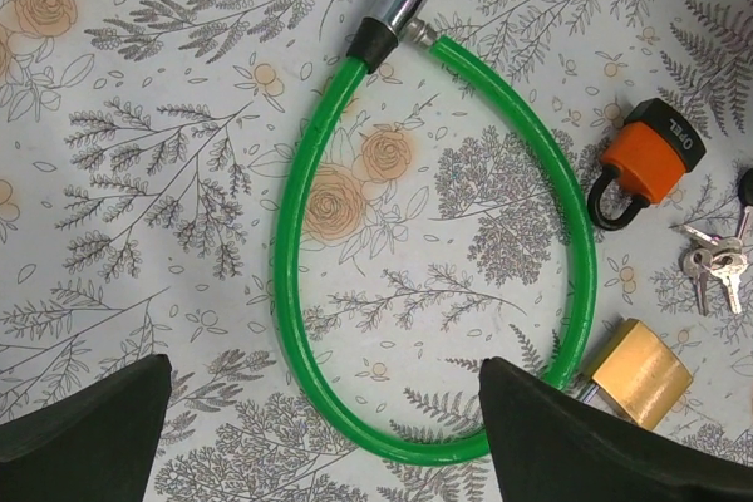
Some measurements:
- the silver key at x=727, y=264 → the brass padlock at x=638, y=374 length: 9.6 cm
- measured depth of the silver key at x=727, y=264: 33.0 cm
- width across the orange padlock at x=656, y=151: 4.3 cm
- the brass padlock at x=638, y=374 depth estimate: 31.0 cm
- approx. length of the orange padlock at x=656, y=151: 7.1 cm
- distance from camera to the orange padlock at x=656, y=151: 29.6 cm
